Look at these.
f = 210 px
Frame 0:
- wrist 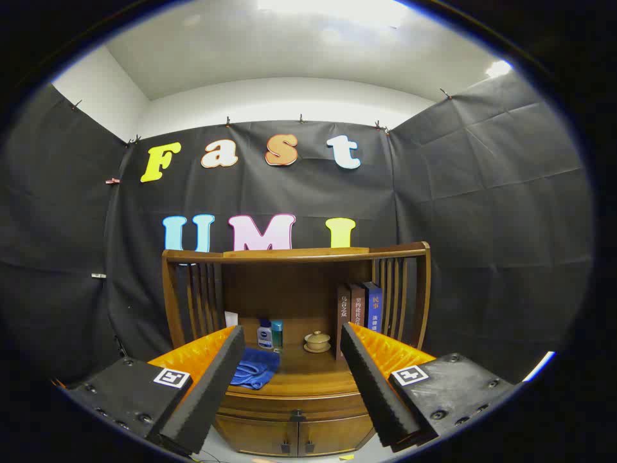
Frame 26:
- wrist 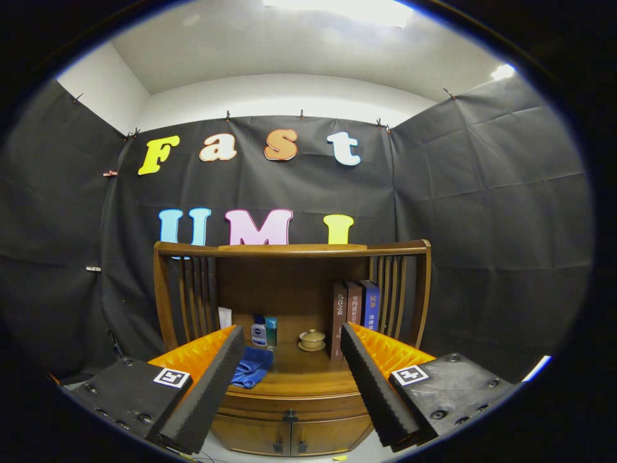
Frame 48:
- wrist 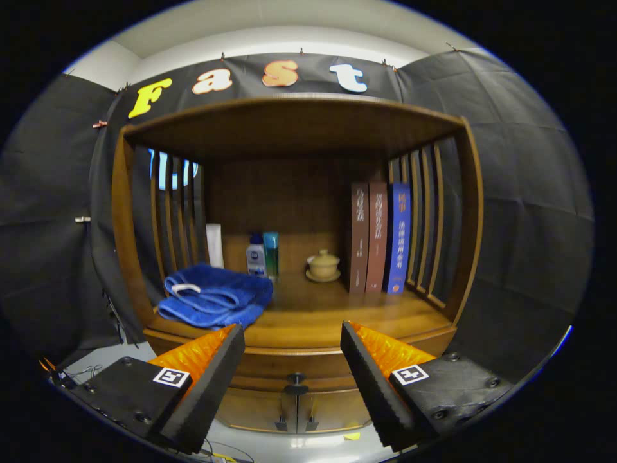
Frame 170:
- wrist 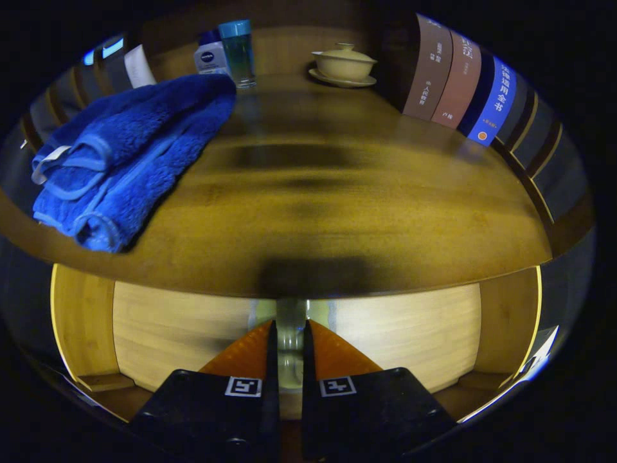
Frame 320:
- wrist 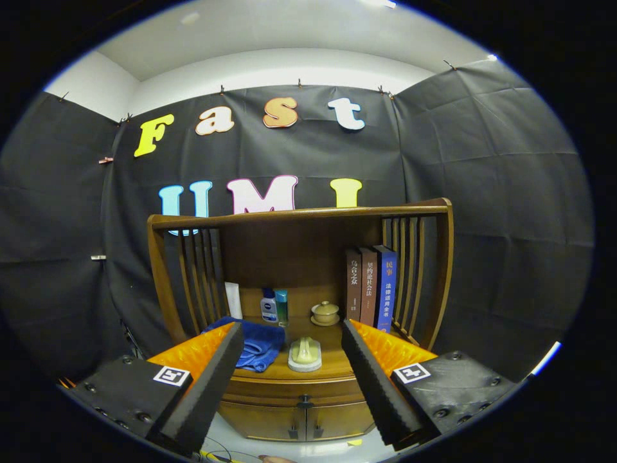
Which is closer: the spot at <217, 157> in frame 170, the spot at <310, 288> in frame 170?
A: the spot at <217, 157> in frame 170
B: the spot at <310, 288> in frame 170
B
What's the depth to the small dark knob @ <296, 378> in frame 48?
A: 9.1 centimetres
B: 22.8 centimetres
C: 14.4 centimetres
B
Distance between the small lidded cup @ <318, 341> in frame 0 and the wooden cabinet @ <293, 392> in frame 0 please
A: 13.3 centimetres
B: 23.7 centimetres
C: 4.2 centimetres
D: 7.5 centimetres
B
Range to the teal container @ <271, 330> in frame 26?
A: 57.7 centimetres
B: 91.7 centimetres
A
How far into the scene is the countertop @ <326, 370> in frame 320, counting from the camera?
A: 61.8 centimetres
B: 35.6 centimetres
B
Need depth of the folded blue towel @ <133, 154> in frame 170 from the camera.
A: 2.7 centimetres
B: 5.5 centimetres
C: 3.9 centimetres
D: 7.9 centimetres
D
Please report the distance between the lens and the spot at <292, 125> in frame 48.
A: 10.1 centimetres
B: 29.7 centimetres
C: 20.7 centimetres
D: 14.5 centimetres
B
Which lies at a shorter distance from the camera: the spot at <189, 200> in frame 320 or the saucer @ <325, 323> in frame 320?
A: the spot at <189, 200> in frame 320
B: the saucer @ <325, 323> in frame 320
B
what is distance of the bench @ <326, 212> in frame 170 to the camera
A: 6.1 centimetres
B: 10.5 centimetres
B
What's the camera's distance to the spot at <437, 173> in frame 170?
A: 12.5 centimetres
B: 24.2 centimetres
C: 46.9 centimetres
A
